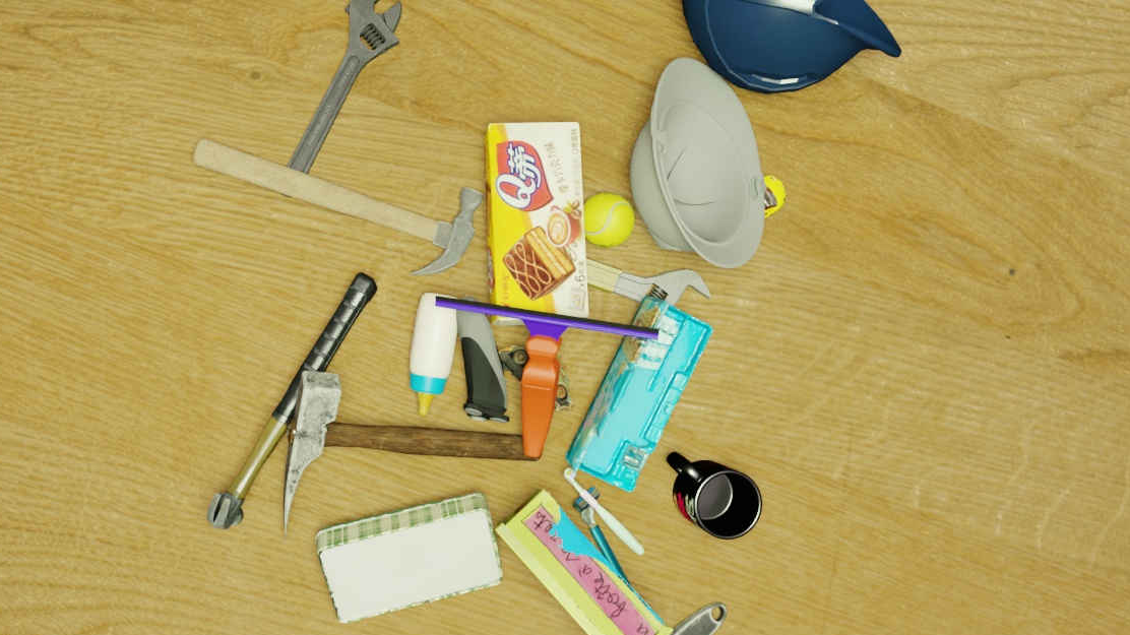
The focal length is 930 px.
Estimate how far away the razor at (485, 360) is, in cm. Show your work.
Edges: (477, 313), (487, 420)
Physical span parallel to the image plane ≈ 12.6 cm
Apparent span = √((487 − 477)² + (420 − 313)²) = 107 px
Depth = focal length × physical span / apparent span = 930 × 12.6 / 107 = 109.5 cm
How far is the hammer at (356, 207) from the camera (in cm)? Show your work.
Edges: (192, 158), (476, 209)
Physical span parallel to the image plane ≈ 33.8 cm
Apparent span = √((476 − 192)² + (209 − 158)²) = 289 px
Depth = focal length × physical span / apparent span = 930 × 33.8 / 289 = 108.8 cm
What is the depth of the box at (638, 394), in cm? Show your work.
Edges: (680, 310), (598, 477)
Physical span parallel to the image plane ≈ 22.0 cm
Apparent span = √((680 − 598)² + (477 − 310)²) = 186 px
Depth = focal length × physical span / apparent span = 930 × 22.0 / 186 = 110.0 cm
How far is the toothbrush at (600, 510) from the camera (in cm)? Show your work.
Edges: (564, 470), (642, 555)
Physical span parallel to the image plane ≈ 14.1 cm
Apparent span = √((642 − 564)² + (555 − 470)²) = 115 px
Depth = focal length × physical span / apparent span = 930 × 14.1 / 115 = 114.0 cm
